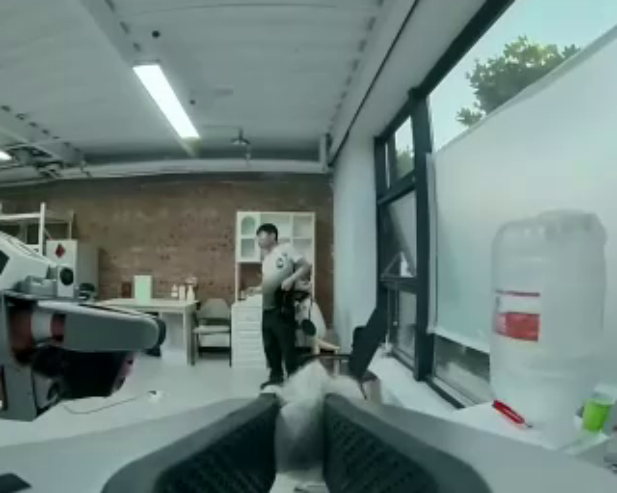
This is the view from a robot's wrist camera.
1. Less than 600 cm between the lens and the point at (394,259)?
yes
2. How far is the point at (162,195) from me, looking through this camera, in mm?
About 3801 mm.
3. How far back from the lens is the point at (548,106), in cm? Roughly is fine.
Roughly 96 cm from the viewpoint.
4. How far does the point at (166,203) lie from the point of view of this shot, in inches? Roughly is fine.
It's about 150 in away.
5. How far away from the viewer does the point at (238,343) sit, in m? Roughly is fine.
Close to 3.19 m.
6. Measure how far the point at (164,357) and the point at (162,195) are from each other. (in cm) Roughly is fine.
Approximately 219 cm.
